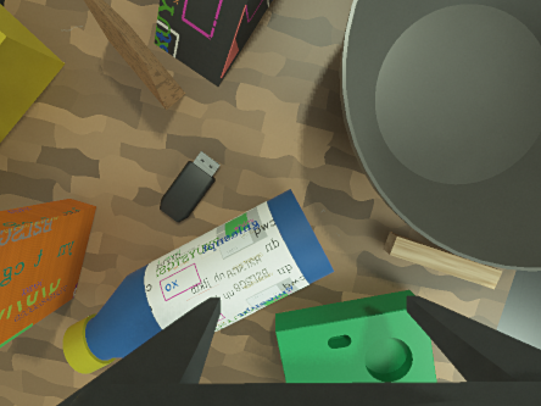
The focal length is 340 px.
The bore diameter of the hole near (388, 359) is 1 inch.
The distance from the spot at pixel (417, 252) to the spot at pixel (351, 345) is 3 inches.
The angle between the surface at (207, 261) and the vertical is 54°.
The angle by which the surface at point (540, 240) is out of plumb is 19°.
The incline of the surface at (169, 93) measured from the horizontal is 90°.
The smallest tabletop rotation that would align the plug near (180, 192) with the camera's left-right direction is 53°.
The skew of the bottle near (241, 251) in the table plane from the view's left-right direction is 28°.
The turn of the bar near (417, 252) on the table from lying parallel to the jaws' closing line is 19°.
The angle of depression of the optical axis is 83°.
